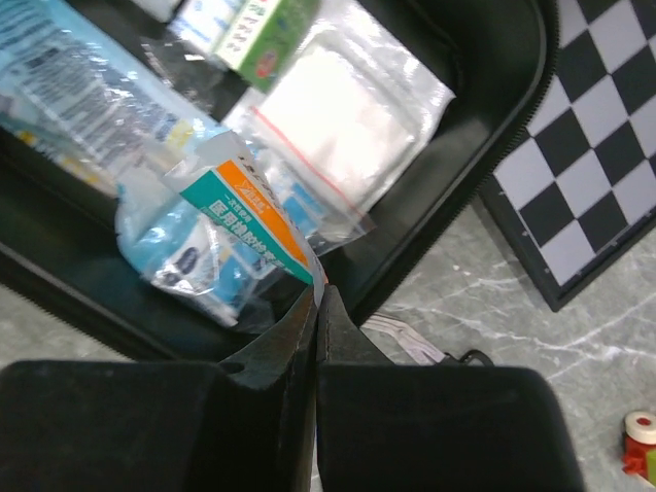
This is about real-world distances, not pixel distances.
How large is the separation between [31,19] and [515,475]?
0.863ft

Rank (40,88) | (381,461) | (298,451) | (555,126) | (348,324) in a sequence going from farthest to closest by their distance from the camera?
(555,126) → (40,88) → (348,324) → (298,451) → (381,461)

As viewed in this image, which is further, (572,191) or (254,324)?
(572,191)

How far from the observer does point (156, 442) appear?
0.099ft

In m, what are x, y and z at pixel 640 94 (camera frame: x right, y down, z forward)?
(0.220, -0.107, 0.278)

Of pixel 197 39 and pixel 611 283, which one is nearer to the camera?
pixel 197 39

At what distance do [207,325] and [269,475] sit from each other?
0.16 m

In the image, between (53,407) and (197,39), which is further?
(197,39)

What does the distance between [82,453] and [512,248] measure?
0.30 metres

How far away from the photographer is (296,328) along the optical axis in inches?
3.90

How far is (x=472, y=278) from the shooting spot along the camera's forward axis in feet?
0.99

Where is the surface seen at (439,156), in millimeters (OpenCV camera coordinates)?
(58, -46, 209)

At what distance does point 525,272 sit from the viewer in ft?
1.02

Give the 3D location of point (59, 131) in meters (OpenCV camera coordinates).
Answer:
(-0.129, -0.055, 0.194)

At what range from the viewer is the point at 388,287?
0.588ft

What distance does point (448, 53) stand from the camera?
233 mm

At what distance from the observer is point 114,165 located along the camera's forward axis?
0.667 ft

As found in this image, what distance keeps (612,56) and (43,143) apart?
352 millimetres

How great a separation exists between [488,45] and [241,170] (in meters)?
0.15

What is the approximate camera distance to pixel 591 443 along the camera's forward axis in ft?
1.18

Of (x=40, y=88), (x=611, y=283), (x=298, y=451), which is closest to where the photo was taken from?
(x=298, y=451)

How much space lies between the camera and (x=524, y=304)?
317mm

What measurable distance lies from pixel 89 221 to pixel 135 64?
0.09m
